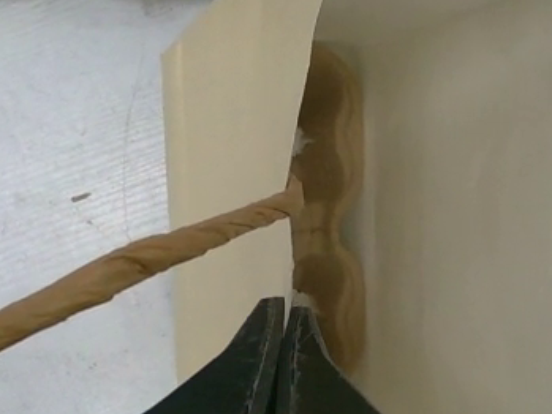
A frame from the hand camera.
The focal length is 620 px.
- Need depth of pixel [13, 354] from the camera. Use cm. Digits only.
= 40.0
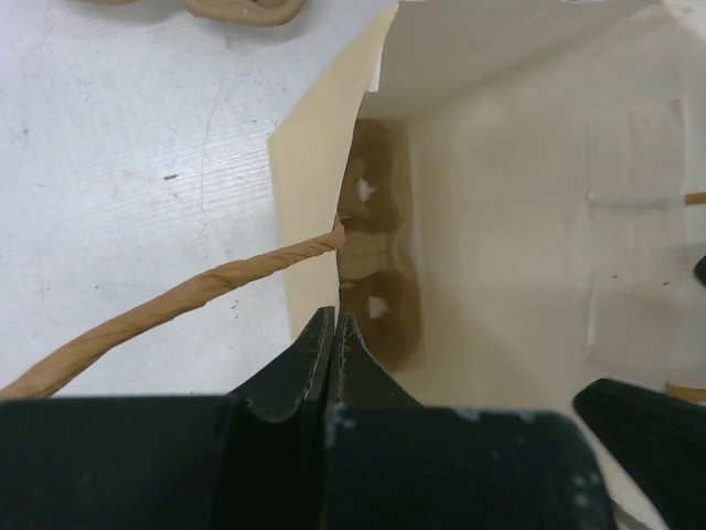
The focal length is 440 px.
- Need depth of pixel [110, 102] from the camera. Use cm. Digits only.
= 37.2
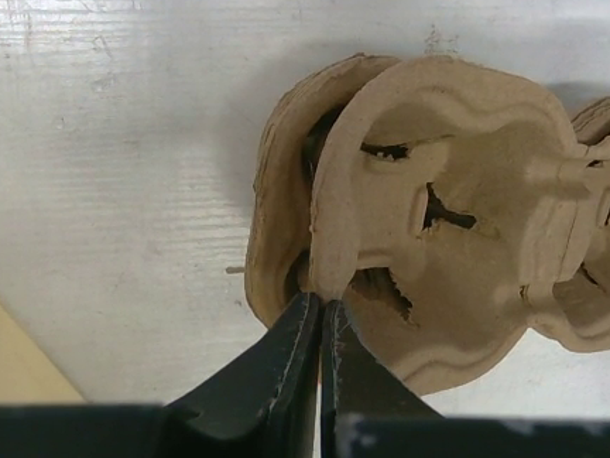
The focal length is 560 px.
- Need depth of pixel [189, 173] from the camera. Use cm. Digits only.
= 23.2
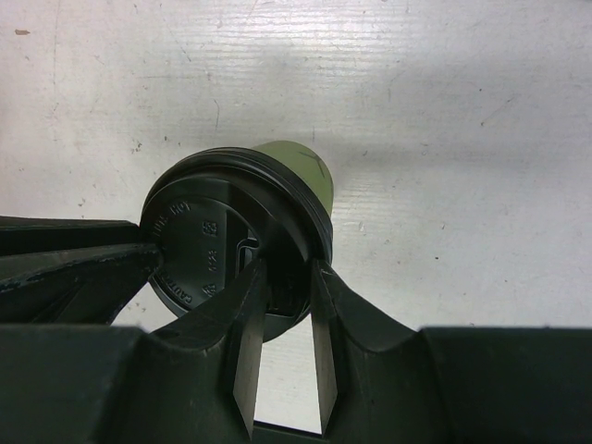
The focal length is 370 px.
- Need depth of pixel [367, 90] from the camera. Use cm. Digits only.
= 22.3
